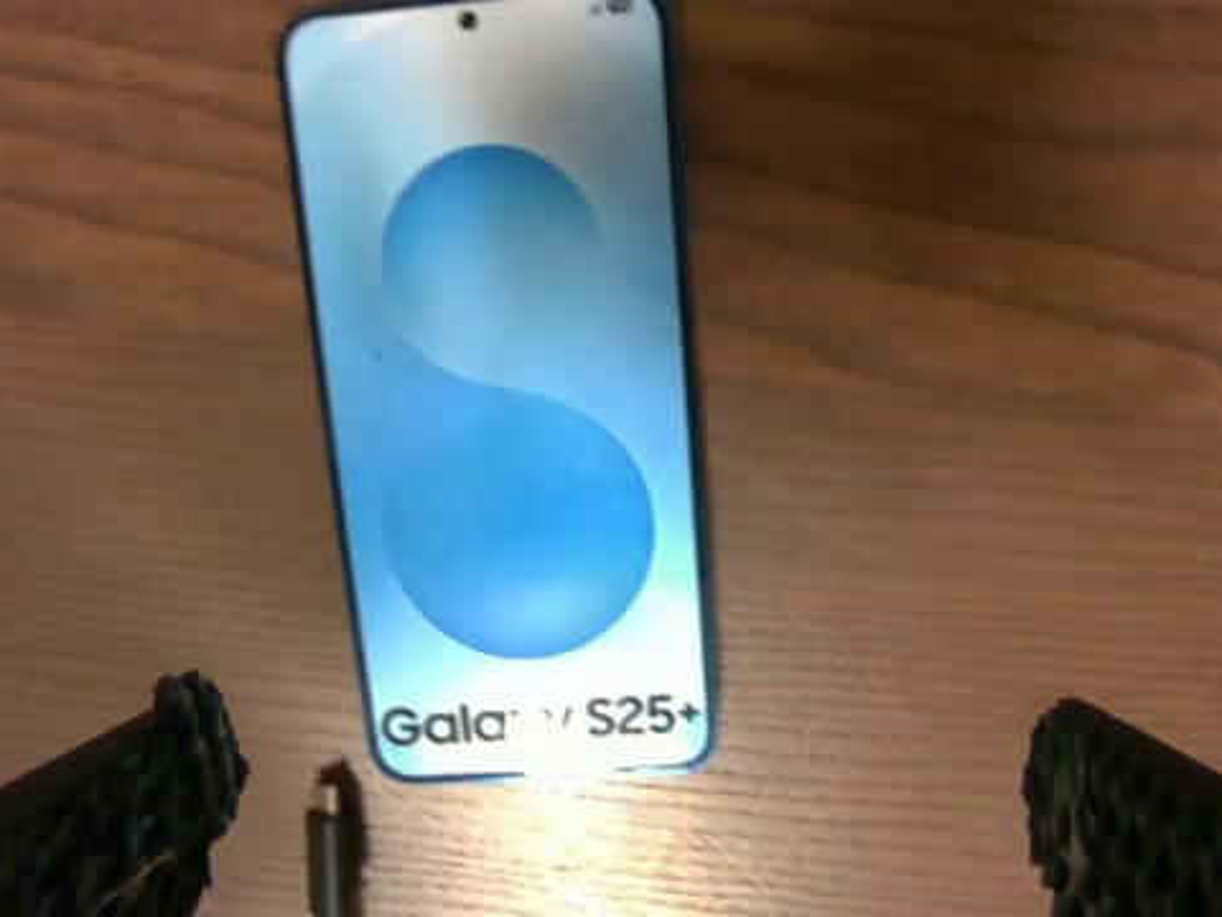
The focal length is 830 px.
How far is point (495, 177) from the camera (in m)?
0.156
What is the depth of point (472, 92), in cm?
15.4
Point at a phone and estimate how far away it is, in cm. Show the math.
Pixel: (487, 174)
Endpoints: (323, 402), (694, 376)
Apparent size = √((694 − 323)² + (402 − 376)²) = 372 px
True size ≈ 7.4 cm
Depth = focal length × true size ÷ apparent size = 830 × 7.4 ÷ 372 = 16.5 cm
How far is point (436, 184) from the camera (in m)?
0.157
